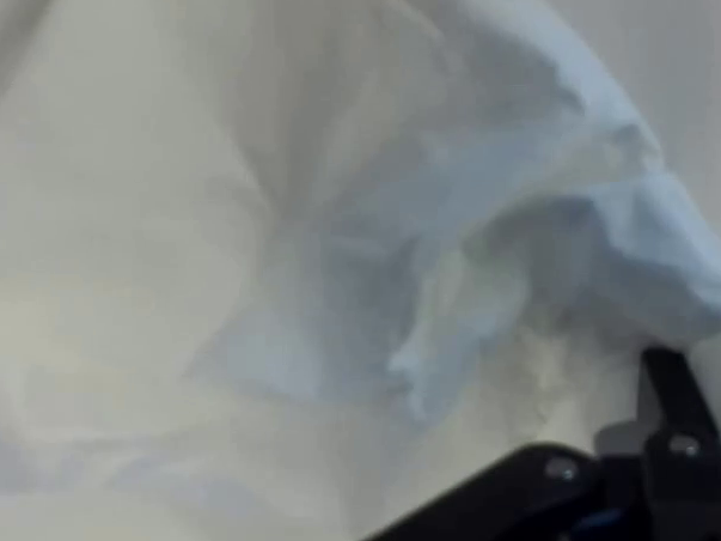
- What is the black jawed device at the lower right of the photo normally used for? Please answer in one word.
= Gripping
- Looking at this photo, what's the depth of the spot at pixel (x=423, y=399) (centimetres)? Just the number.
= 16.7
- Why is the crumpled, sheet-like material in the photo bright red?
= The crumpled material is not bright red; it is whitish with pale blue-grey areas.
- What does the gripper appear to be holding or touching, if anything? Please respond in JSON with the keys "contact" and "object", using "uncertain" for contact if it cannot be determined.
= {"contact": "uncertain", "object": "crumpled whitish sheet-like material"}
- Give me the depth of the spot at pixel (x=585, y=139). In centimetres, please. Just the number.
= 14.1
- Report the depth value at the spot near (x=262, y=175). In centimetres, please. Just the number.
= 13.8
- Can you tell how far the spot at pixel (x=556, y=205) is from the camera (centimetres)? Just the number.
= 14.5
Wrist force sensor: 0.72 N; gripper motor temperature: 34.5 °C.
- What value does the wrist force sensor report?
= The wrist force sensor reports 0.72 N.
